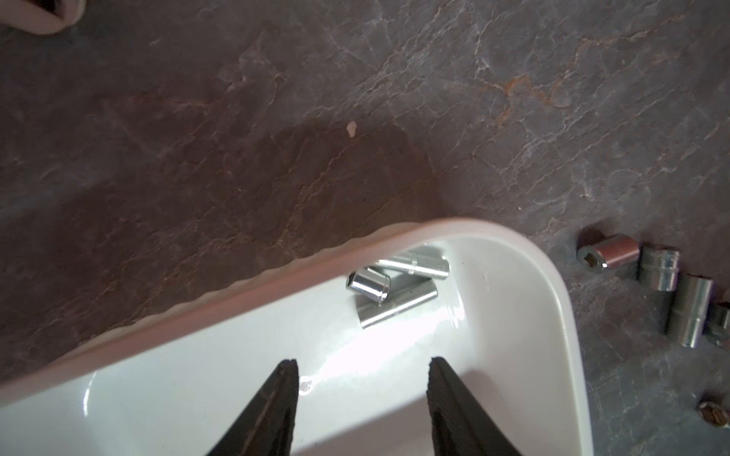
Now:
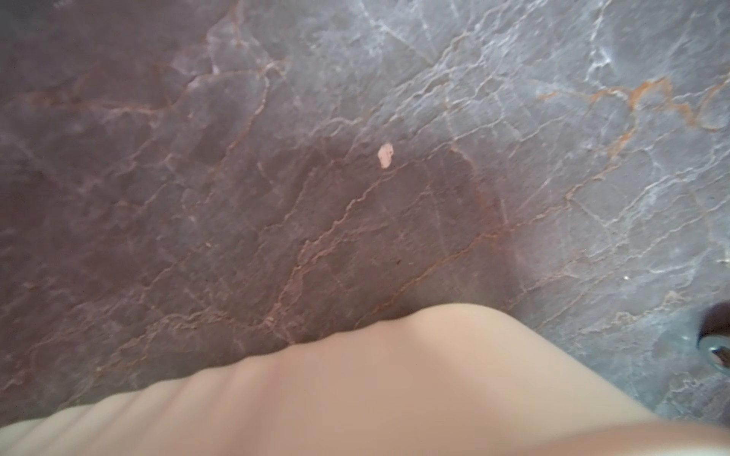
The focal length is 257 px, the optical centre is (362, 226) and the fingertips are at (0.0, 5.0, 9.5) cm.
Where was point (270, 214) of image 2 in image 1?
[279, 168]
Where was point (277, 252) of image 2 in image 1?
[284, 194]
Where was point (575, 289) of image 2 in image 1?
[485, 217]
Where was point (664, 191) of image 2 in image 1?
[536, 148]
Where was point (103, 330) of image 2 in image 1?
[169, 250]
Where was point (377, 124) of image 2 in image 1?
[345, 109]
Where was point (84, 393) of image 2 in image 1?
[155, 297]
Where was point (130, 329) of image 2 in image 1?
[187, 249]
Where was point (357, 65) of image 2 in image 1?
[331, 73]
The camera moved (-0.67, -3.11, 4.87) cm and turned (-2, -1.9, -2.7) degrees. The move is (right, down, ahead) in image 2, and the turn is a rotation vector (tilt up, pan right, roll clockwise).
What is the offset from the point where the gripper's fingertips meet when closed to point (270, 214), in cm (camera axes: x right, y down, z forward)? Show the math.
Same point in image 1: (279, 168)
Lens distortion: small, but non-square pixels can throw off triangulation
Estimated depth ≈ 8.7 cm
Right of the camera = (x - centre x) · depth / focal length = (270 - 362) · 8.7 / 257 = -3.1 cm
Down from the camera = (y - centre y) · depth / focal length = (214 - 226) · 8.7 / 257 = -0.4 cm
Offset = (right, down, depth) - fingertips = (-3.1, -0.4, 8.7) - (0.0, 5.0, 9.5) = (-3.1, -5.4, -0.8) cm
Between the fingers? no
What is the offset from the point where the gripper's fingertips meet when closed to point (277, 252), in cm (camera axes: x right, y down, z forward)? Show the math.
Same point in image 1: (284, 194)
Lens distortion: small
Corrected for the turn = (284, 194) rotated by (2, 1.9, 2.7) degrees = (295, 182)
Shift in y = 182 - 252 = -70 px
Pixels from centre = 182 - 226 = -44 px
Depth = (focal length · move down - pixels from centre · move ahead) / shift = (257 · (-3.11) - (-44) · 4.87) / (-70) = (-799.27 - (-214.28)) / (-70) = -584.99 / (-70) = 8.4 cm
Right of the camera = (x - centre x) · depth / focal length = (277 - 362) · 8.4 / 257 = -2.8 cm
Down from the camera = (y - centre y) · depth / focal length = (252 - 226) · 8.4 / 257 = 0.8 cm
Offset = (right, down, depth) - fingertips = (-2.8, 0.8, 8.4) - (0.0, 5.0, 9.5) = (-2.8, -4.2, -1.1) cm
Between the fingers? no
